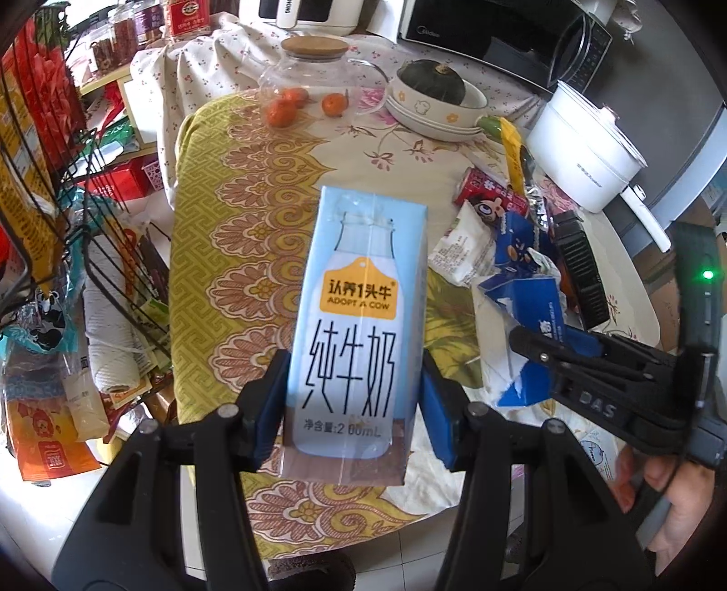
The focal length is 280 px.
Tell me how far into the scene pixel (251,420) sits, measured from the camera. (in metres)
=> 0.072
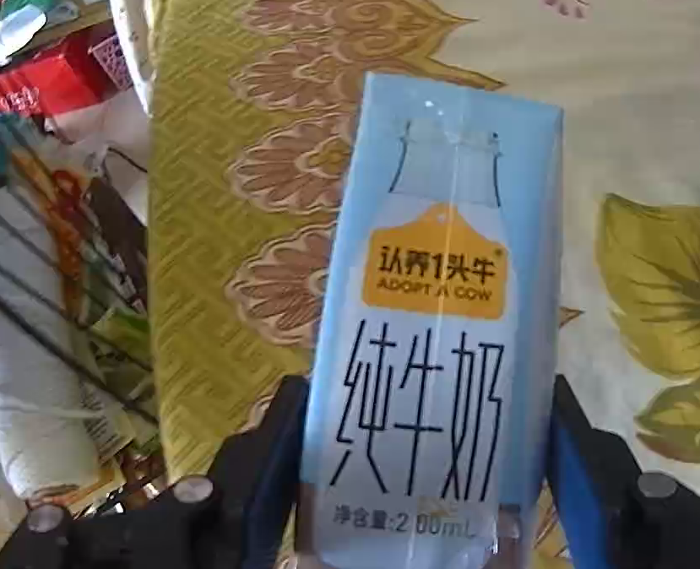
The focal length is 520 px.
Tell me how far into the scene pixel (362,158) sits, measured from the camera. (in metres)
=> 0.105
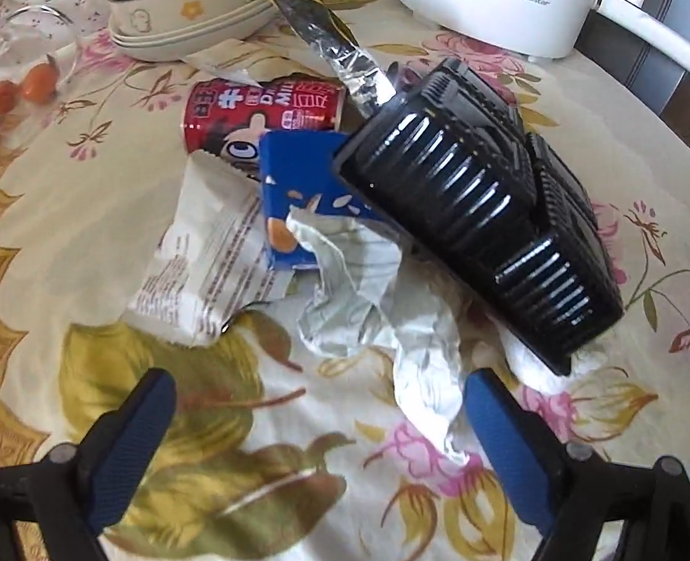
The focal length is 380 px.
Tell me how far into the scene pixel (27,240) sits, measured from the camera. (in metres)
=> 0.175
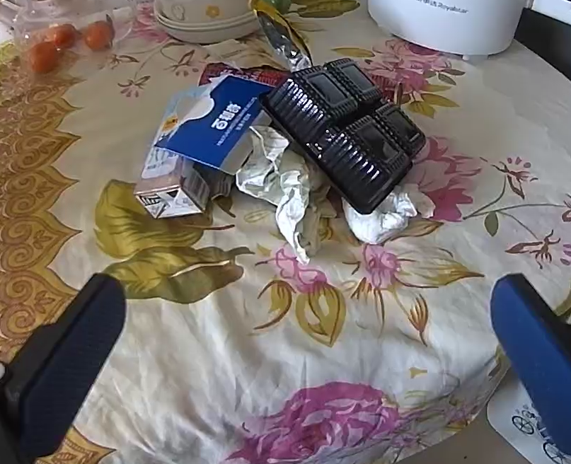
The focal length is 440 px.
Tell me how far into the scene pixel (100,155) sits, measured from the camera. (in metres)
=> 0.384
